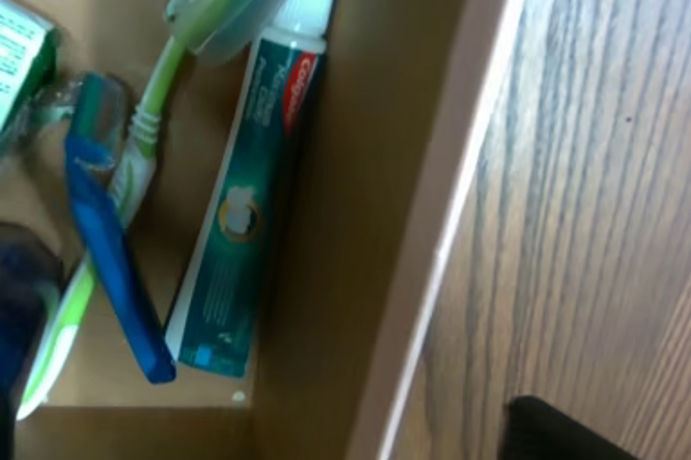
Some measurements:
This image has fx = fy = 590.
Prompt: pointing line of jaws within 0.62 inches of the green toothpaste tube at 225,279
Response: No.

Prompt: Forward gap along the tool axis between gripper tips and the green toothpaste tube at 225,279, in inches?
Response: 3.7 inches.

